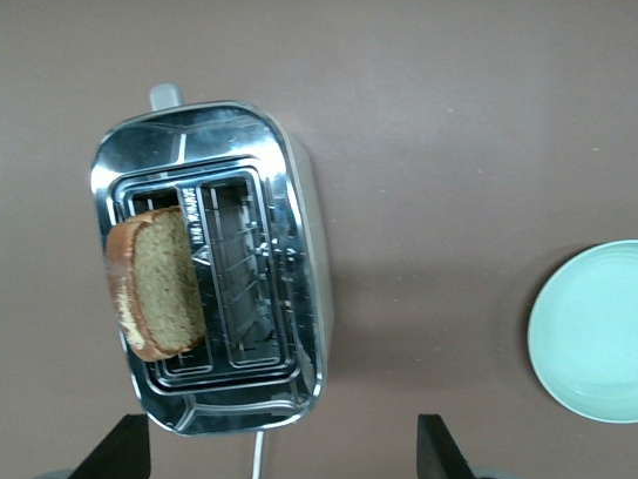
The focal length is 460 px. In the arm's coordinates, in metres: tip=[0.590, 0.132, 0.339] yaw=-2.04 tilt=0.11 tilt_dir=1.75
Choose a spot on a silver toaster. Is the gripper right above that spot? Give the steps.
Silver toaster: at (217, 270)
Going straight down, the gripper lands at: (322, 295)
Error right in the image ≈ -0.076 m
Error up in the image ≈ 0.022 m
Image right, in the arm's axes = (cos(yaw), sin(yaw)) = (cos(-2.04), sin(-2.04)) = (-0.452, -0.892)
Image up, in the arm's axes = (-sin(yaw), cos(yaw)) = (0.892, -0.452)
Move = error right * image right + error up * image up = -0.076 * (-0.452, -0.892) + 0.022 * (0.892, -0.452) = (0.054, 0.058) m
New position = tip + move = (0.590, 0.132) + (0.054, 0.058) = (0.644, 0.190) m
Distance to move = sqrt(0.054^2 + 0.058^2) = 0.079 m
Lined up (within 0.02 m)? 0.079 >= 0.02, so no
